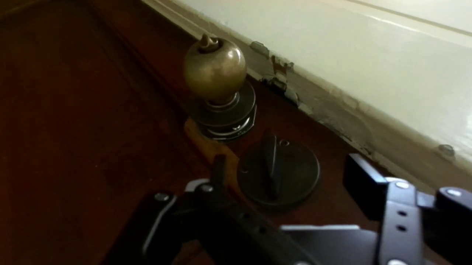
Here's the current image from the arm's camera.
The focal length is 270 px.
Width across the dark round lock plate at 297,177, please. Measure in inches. 2.4 inches wide.
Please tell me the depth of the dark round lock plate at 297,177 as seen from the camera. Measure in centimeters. The camera is 20.2 centimeters from the dark round lock plate at 297,177.
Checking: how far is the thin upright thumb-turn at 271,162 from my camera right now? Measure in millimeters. About 188 millimeters.
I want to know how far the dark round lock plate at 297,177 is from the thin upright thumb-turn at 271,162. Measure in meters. Looks like 0.028 meters.
